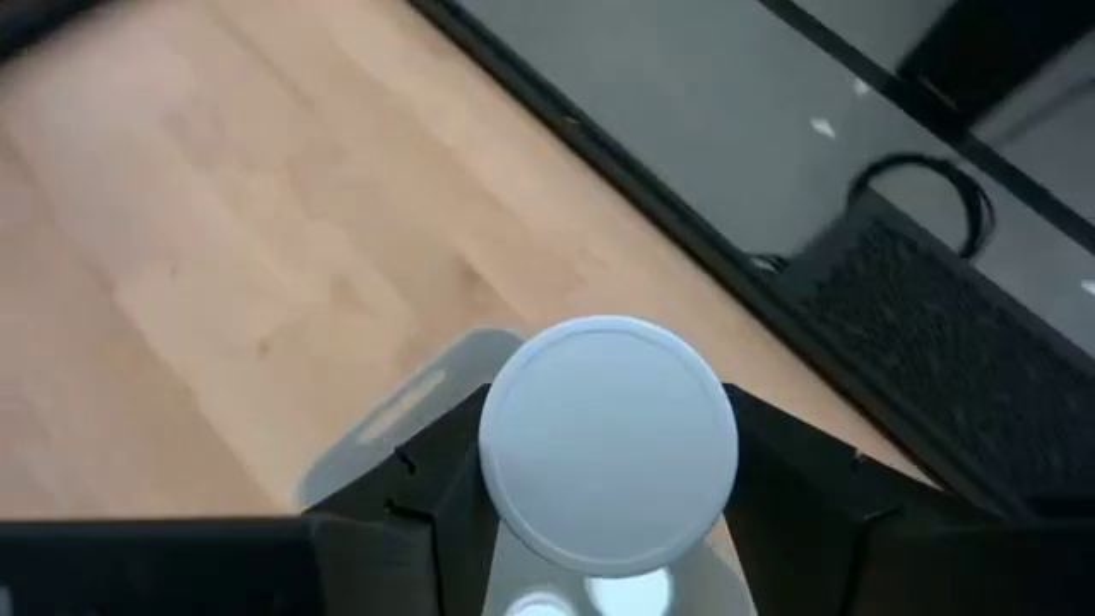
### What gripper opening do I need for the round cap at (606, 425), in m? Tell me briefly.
To grasp the round cap at (606, 425), the gripper must open about 0.037 meters.

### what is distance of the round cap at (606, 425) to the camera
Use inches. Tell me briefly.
From the lens, the round cap at (606, 425) is about 3.1 inches away.

